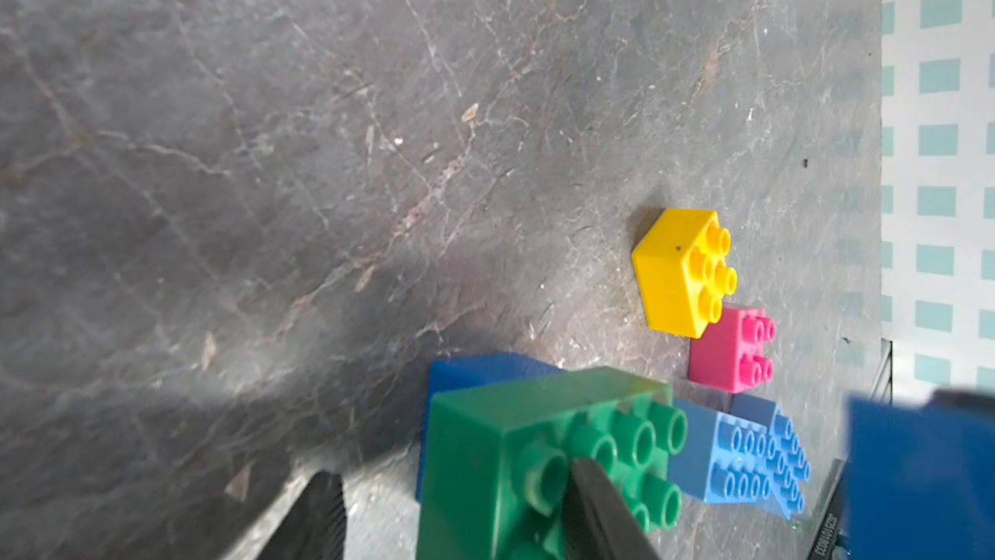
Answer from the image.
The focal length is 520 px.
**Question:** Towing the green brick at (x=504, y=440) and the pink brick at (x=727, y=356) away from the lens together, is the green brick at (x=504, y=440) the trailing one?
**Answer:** yes

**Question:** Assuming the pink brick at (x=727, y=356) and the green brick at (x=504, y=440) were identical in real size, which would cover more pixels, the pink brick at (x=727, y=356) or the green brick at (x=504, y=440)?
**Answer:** the green brick

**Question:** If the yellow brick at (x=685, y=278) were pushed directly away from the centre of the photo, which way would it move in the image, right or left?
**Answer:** right

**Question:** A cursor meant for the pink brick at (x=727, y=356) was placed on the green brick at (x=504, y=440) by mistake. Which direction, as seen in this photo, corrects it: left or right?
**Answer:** right

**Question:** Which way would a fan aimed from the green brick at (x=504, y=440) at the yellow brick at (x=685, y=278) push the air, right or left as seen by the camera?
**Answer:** right

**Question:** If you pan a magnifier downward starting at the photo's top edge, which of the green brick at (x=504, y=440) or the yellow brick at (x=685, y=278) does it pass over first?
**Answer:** the yellow brick

